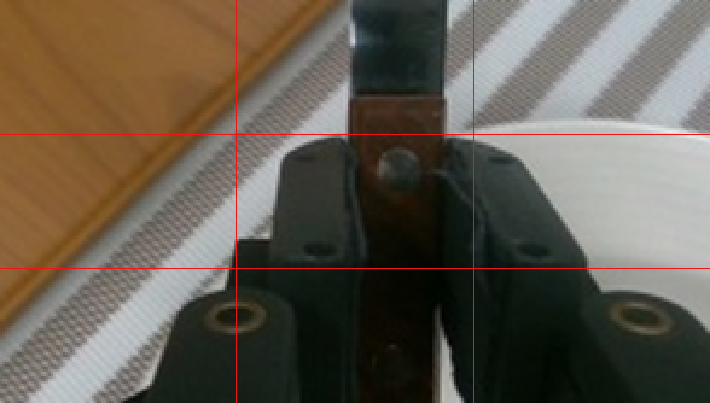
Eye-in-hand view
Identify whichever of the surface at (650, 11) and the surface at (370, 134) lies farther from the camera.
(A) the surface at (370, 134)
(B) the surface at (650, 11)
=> B
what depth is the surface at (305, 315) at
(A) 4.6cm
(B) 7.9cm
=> B
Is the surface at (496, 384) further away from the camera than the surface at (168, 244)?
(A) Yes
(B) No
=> B
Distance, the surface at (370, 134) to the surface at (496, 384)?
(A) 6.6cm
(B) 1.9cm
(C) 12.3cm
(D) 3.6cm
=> D
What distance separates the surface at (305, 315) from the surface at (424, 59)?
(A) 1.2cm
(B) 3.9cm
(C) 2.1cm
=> B
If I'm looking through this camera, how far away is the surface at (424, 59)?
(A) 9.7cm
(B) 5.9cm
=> A
